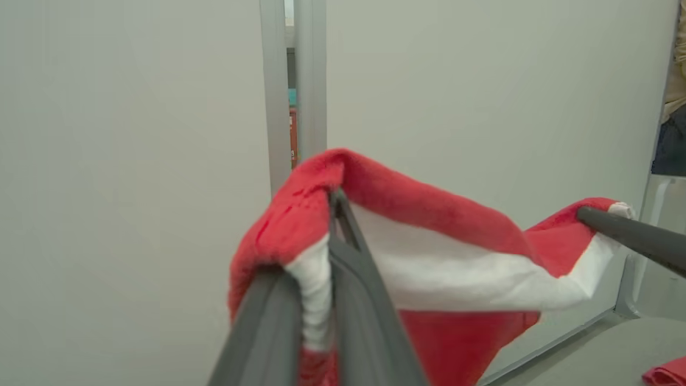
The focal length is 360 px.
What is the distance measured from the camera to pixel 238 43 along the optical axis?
0.384 meters

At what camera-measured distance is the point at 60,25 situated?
11.69 inches

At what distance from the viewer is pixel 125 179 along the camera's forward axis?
356mm

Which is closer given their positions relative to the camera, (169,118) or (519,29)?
(169,118)

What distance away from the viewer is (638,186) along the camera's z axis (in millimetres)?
937

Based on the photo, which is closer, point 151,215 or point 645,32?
point 151,215

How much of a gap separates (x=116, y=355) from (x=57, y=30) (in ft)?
1.165

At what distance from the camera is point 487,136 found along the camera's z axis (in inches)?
24.28

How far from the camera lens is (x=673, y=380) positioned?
454 millimetres

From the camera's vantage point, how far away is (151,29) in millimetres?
337

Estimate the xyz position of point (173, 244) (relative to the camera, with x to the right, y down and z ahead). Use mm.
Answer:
(-195, 60, 398)

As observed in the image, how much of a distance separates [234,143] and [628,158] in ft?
2.970

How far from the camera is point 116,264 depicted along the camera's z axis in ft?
1.216

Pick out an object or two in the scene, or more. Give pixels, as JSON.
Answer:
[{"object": "garment", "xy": [457, 271]}]

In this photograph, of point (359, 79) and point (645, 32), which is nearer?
point (359, 79)

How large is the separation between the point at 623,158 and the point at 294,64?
32.36 inches

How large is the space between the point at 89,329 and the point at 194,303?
0.377 ft

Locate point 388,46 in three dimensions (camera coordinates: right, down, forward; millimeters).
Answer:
(60, -195, 482)
